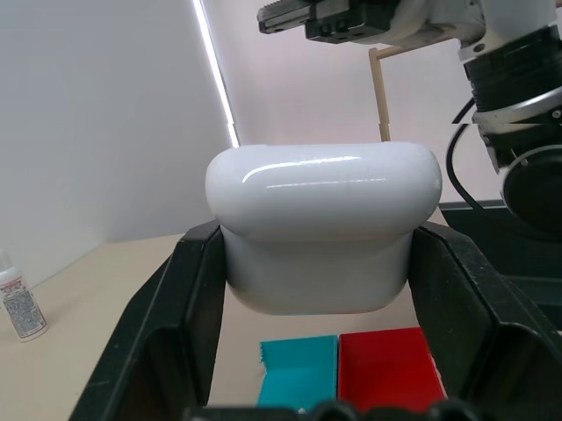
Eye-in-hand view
camera range to point (226, 252)	9.0 cm
distance between point (67, 270) and point (198, 396)	80.2 cm
true distance point (471, 270) to point (392, 170)	2.5 cm
less depth (point (198, 396) vs point (487, 34))	point (198, 396)
point (205, 239) depth value	8.2 cm
